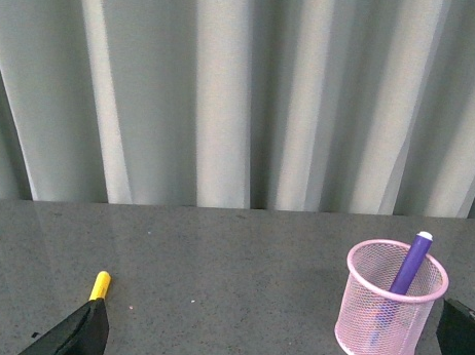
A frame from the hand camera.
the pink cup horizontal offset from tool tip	Right: 12.6 cm.
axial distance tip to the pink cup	19.9 cm.
